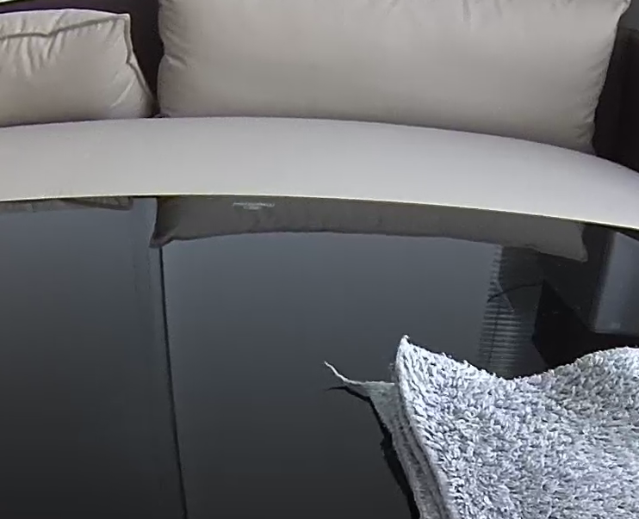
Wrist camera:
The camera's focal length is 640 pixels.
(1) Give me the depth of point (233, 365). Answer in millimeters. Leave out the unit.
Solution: 324
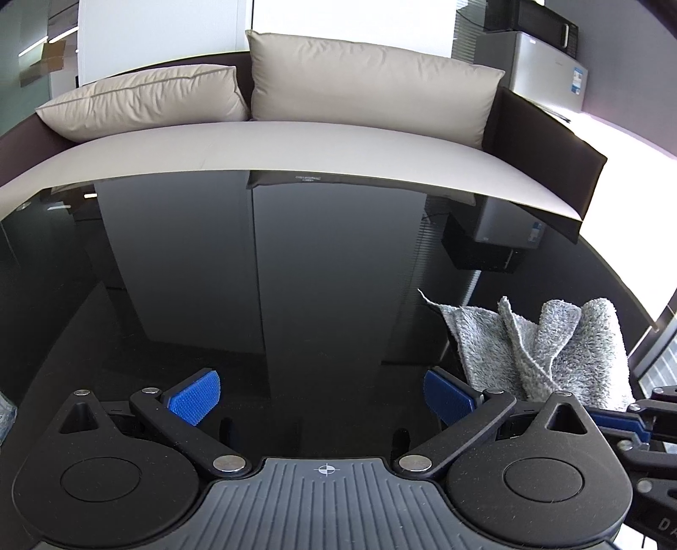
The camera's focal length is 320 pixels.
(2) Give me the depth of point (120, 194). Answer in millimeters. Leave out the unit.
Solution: 410
